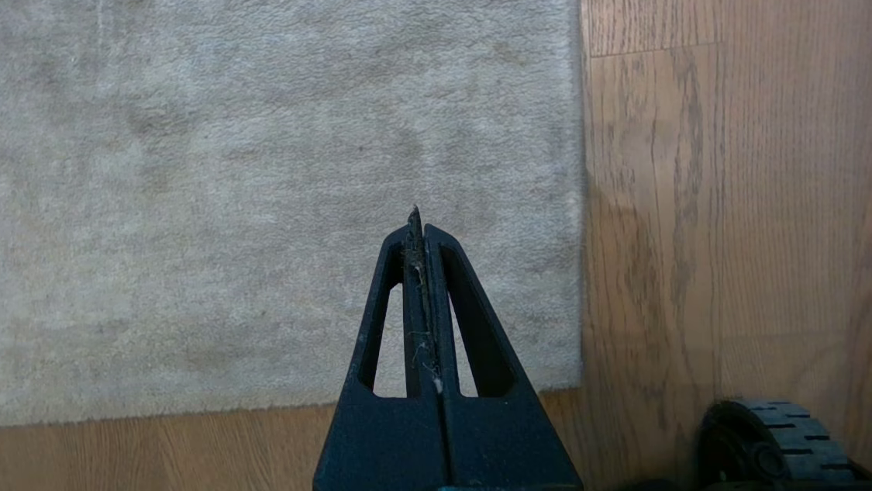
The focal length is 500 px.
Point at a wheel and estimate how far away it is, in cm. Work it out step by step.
Location: (763, 442)
Edges: (698, 444), (830, 439)
Size in the image = sqrt((830 - 698)^2 + (444 - 439)^2) = 132 px
Real size ≈ 12.0 cm
Distance from the camera = focal length * real size / size in the image = 500 * 12.0 / 132 = 45.5 cm
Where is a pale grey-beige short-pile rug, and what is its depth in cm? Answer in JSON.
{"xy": [167, 146], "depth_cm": 52.2}
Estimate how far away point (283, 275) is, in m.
0.538
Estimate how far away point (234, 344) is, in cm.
55.6
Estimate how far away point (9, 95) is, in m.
0.524
